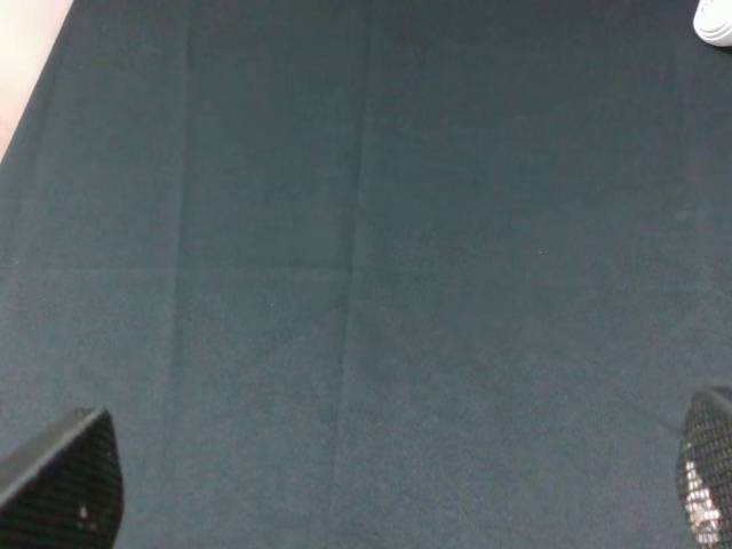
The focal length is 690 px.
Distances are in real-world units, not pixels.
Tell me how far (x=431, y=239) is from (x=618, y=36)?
23.5 cm

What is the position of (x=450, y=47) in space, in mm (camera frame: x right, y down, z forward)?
(63, -165, 517)

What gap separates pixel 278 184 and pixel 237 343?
0.375 ft

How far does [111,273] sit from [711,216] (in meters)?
0.367

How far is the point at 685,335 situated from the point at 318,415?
0.210 meters

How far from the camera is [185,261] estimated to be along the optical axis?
41.8 centimetres

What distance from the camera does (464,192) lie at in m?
0.446

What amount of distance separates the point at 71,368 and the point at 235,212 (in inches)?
5.18

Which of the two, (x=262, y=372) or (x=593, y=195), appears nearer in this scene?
(x=262, y=372)

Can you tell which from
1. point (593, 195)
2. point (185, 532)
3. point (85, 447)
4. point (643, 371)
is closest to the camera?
point (85, 447)

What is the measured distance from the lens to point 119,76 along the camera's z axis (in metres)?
0.499

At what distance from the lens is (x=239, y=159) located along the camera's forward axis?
45.9 cm

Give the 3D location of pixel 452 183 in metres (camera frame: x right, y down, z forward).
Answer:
(0.056, -0.057, 0.450)

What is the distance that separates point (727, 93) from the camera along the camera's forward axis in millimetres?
491

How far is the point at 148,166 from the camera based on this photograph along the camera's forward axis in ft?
1.496

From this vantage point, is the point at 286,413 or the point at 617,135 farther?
the point at 617,135

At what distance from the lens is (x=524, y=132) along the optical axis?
0.473m

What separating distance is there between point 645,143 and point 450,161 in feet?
0.432

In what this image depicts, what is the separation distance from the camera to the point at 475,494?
1.139 feet

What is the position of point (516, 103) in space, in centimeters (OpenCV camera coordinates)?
(10.5, -11.7, 48.7)

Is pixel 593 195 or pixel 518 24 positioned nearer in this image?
pixel 593 195

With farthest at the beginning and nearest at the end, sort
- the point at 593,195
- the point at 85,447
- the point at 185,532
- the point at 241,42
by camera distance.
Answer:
the point at 241,42 > the point at 593,195 > the point at 185,532 > the point at 85,447

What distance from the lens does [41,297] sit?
0.404 meters
